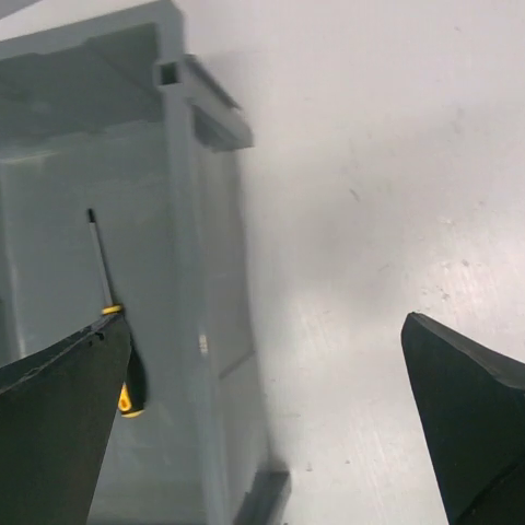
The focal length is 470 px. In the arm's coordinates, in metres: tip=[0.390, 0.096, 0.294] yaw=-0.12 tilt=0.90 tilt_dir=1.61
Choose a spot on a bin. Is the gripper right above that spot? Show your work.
Bin: at (20, 131)
Going straight down, the gripper lands at: (332, 287)
Offset right in the picture ≈ -0.274 m
Offset up in the picture ≈ 0.140 m
Picture right, in the arm's axes = (cos(yaw), sin(yaw)) = (cos(-0.12), sin(-0.12)) = (0.993, -0.120)
Picture up, in the arm's axes = (-sin(yaw), cos(yaw)) = (0.120, 0.993)
Move = offset right × picture right + offset up × picture up = -0.274 × (0.993, -0.120) + 0.140 × (0.120, 0.993) = (-0.255, 0.172) m
New position = tip + move = (0.390, 0.096) + (-0.255, 0.172) = (0.135, 0.268) m
Distance to move = √((-0.255)² + 0.172²) = 0.308 m
Lined up (within 0.02 m)? 0.308 ≥ 0.02, so no
